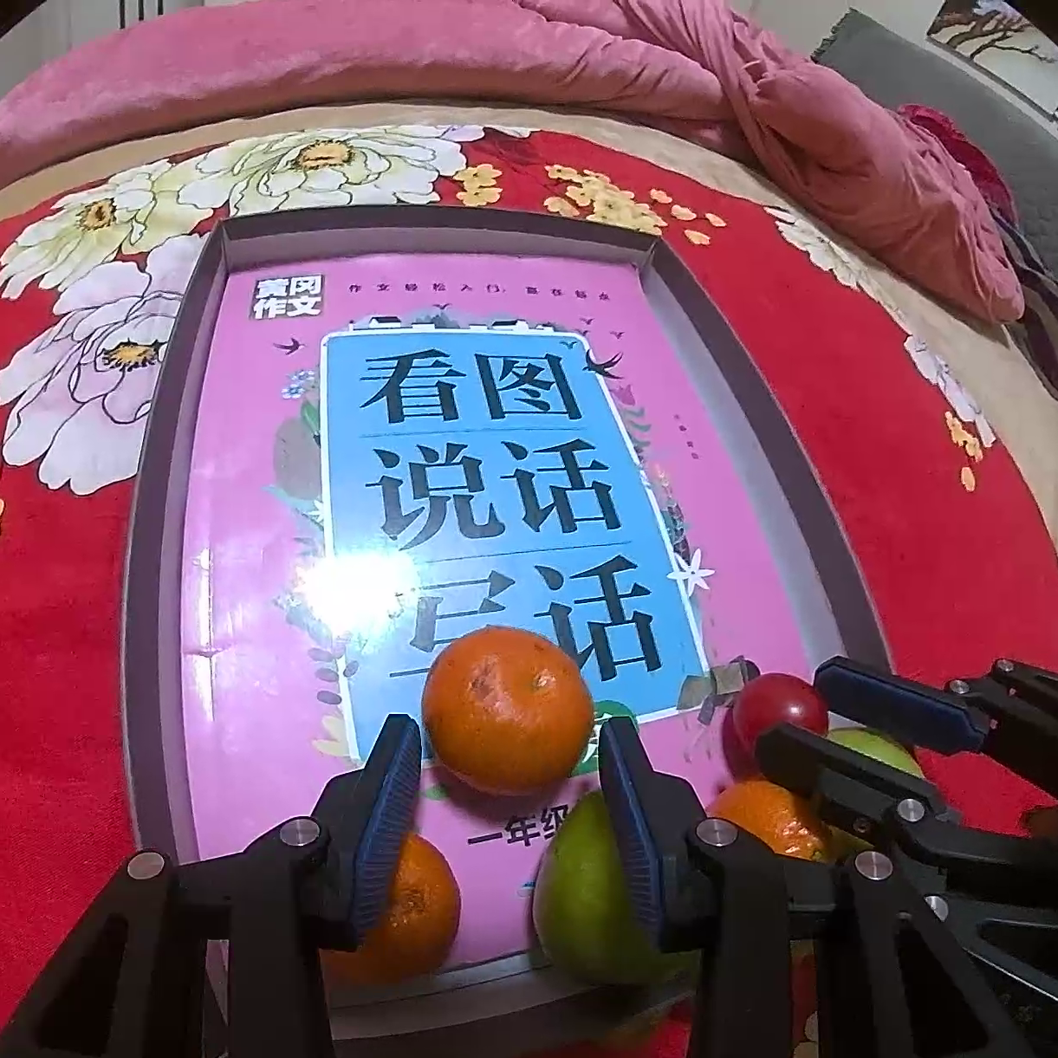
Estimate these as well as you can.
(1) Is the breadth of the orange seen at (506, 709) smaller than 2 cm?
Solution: No
